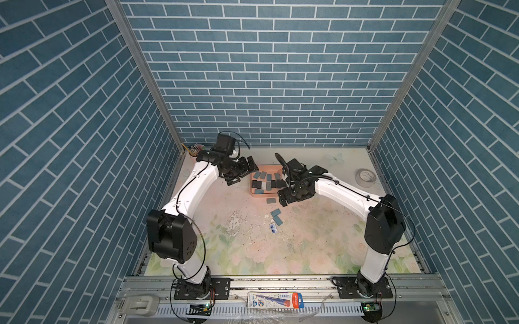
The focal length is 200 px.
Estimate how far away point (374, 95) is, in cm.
101.4
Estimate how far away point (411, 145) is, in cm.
92.6
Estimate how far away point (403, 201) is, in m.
0.996
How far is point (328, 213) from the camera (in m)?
0.963
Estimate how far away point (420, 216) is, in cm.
87.7
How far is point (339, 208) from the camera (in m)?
0.979
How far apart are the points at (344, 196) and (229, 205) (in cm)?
60.2
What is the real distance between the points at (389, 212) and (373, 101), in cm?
72.3
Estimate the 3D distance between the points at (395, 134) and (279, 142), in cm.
63.7
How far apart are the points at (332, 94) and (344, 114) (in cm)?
15.2
